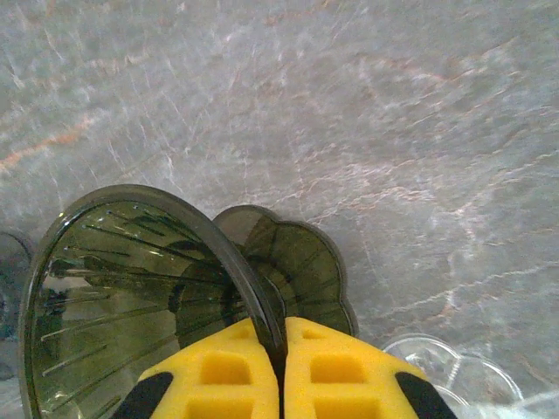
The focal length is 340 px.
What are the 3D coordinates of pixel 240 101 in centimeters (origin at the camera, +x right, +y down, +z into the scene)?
(-2.5, -6.3, 20.4)

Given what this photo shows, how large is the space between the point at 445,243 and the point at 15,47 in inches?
11.88

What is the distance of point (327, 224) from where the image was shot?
193 millimetres

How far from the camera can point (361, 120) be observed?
0.631ft

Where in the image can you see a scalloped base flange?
(301,263)

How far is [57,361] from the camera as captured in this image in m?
0.125

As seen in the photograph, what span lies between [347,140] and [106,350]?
154 millimetres

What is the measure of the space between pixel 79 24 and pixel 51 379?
0.214m

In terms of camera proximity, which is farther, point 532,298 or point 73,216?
point 532,298

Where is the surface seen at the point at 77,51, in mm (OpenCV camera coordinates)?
(-135, -102, 222)

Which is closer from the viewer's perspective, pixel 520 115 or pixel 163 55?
pixel 520 115

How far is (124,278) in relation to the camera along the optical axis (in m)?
0.137

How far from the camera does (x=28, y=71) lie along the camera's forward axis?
22.8cm

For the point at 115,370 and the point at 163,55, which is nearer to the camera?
the point at 115,370

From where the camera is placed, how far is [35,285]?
0.119 metres

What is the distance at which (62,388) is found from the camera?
0.125 meters

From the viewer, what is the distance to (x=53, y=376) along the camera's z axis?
0.124 meters

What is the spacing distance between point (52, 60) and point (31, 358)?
19.5 centimetres
